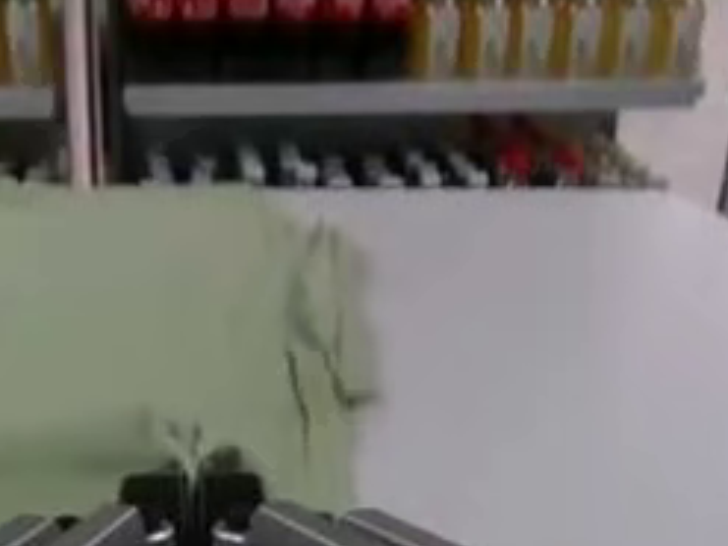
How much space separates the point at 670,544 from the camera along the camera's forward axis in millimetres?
390

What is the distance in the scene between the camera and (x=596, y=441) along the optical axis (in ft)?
1.52

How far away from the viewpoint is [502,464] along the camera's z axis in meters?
0.44

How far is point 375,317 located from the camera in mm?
591
